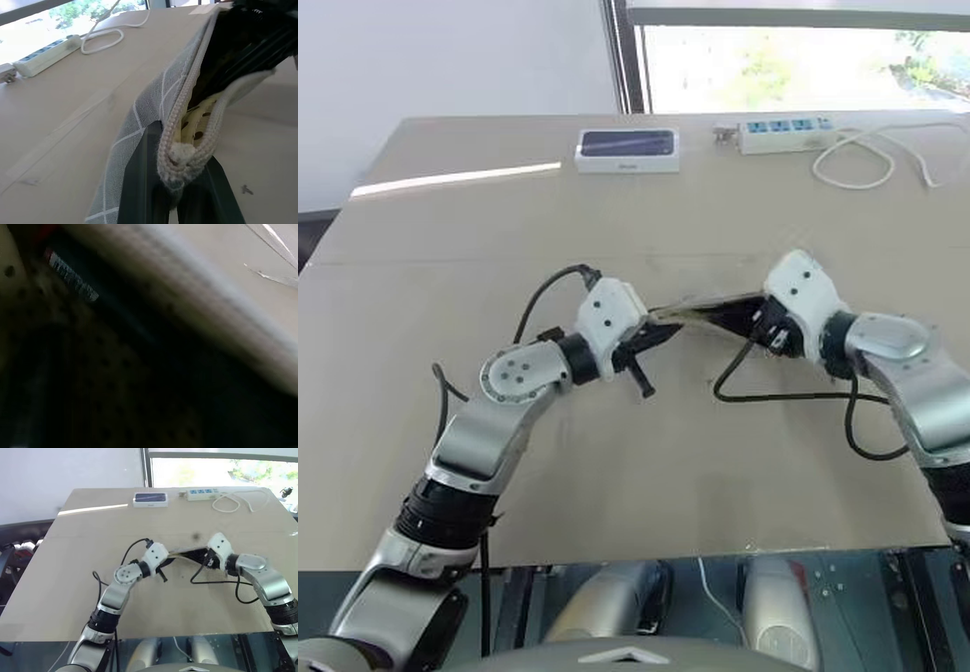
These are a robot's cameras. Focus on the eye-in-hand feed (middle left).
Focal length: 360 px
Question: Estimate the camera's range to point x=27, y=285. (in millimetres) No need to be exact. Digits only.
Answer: 90

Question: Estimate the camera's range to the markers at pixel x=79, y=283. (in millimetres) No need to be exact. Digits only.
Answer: 89

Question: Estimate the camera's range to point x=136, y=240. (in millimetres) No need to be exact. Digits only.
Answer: 59

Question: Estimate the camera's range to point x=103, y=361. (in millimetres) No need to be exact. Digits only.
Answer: 100

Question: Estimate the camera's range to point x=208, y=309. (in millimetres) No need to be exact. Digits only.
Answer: 62

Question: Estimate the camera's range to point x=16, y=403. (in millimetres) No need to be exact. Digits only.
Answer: 54

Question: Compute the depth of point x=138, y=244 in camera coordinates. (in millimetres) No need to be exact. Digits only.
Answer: 59

